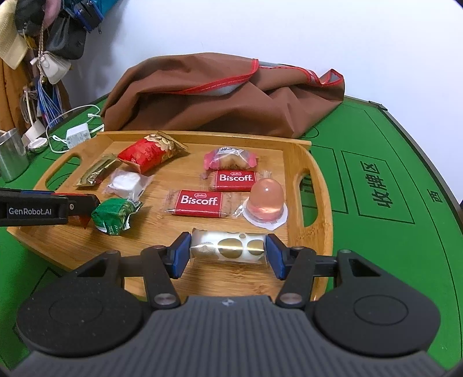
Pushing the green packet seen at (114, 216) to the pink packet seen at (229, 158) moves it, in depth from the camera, farther
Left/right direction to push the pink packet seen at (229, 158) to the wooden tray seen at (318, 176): right.
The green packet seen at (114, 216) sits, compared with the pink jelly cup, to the left in the photo.
